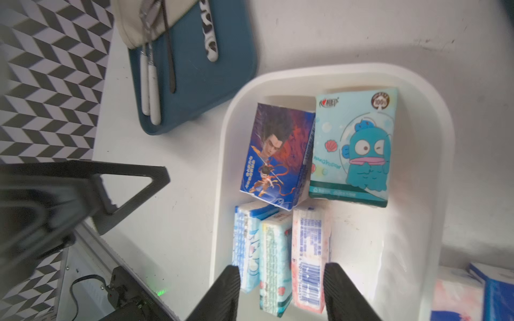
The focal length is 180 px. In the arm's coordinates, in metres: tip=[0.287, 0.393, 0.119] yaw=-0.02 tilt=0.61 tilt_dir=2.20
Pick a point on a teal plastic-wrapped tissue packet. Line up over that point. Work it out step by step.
Teal plastic-wrapped tissue packet: pixel (277, 225)
Spot straight below the gripper: (295, 237)
Gap right in the image ~ -0.015 m
Gap up in the image ~ 0.006 m
Image right, in the arm's axes = (cos(yaw), sin(yaw)) = (cos(-0.02), sin(-0.02)) = (1.000, -0.020)
Image up, in the arm's axes = (-sin(yaw), cos(yaw)) = (0.020, 1.000)
Move = gap right * image right + gap up * image up = -0.015 * (1.000, -0.020) + 0.006 * (0.020, 1.000) = (-0.015, 0.006) m
Target = tip + move = (0.287, 0.393) + (-0.015, 0.006) = (0.272, 0.399) m
Distance to move = sqrt((-0.015)**2 + 0.006**2) = 0.016 m
Already lined up (within 0.02 m)? 0.016 < 0.02, so yes
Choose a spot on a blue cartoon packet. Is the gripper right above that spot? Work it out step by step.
Blue cartoon packet: pixel (354, 115)
Spot straight below the gripper: (295, 237)
Gap right in the image ~ 0.040 m
Gap up in the image ~ 0.083 m
Image right, in the arm's axes = (cos(yaw), sin(yaw)) = (cos(-0.02), sin(-0.02)) = (1.000, -0.020)
Image up, in the arm's axes = (-sin(yaw), cos(yaw)) = (0.020, 1.000)
Move = gap right * image right + gap up * image up = 0.040 * (1.000, -0.020) + 0.083 * (0.020, 1.000) = (0.042, 0.082) m
Target = tip + move = (0.287, 0.393) + (0.042, 0.082) = (0.329, 0.475) m
Distance to move = sqrt(0.042**2 + 0.082**2) = 0.092 m
Lined up (within 0.02 m)? 0.092 >= 0.02, so no
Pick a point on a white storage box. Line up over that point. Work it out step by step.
White storage box: pixel (386, 242)
Spot straight below the gripper: (295, 237)
Gap right in the image ~ 0.070 m
Gap up in the image ~ -0.013 m
Image right, in the arm's axes = (cos(yaw), sin(yaw)) = (cos(-0.02), sin(-0.02)) = (1.000, -0.020)
Image up, in the arm's axes = (-sin(yaw), cos(yaw)) = (0.020, 1.000)
Move = gap right * image right + gap up * image up = 0.070 * (1.000, -0.020) + (-0.013) * (0.020, 1.000) = (0.070, -0.014) m
Target = tip + move = (0.287, 0.393) + (0.070, -0.014) = (0.357, 0.379) m
Distance to move = sqrt(0.070**2 + (-0.014)**2) = 0.071 m
Already lined up (within 0.02 m)? 0.071 >= 0.02, so no
